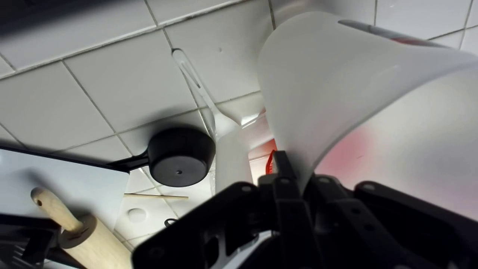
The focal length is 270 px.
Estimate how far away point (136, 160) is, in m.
0.378
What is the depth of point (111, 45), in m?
0.282
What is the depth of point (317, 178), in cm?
13.1
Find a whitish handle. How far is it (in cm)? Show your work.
Pixel: (45, 199)
Edge pixels: (33, 188), (79, 231)
Size in the image = sqrt((79 - 33)^2 + (231 - 188)^2) = 63 px
Physical size: about 9.0 cm
Depth = focal length * physical size / size in the image = 270 * 9.0 / 63 = 38.6 cm
